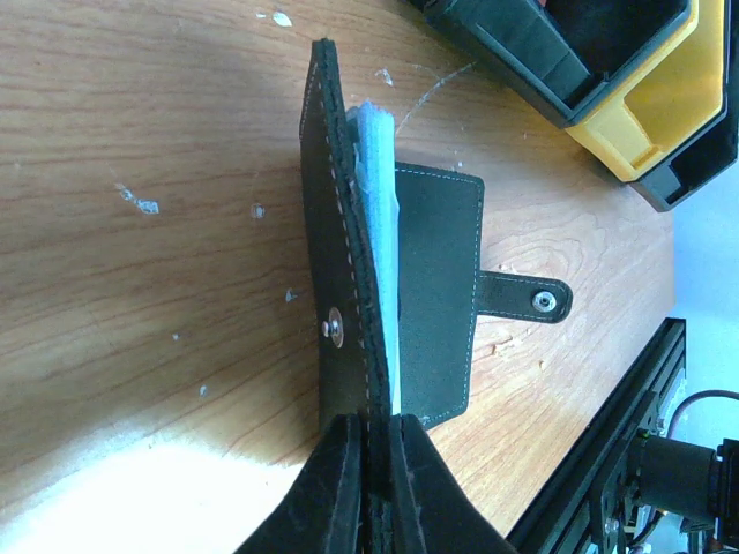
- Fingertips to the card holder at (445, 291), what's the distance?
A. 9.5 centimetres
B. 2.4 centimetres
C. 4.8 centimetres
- A
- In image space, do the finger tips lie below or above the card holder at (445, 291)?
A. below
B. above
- A
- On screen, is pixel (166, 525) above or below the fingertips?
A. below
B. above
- A
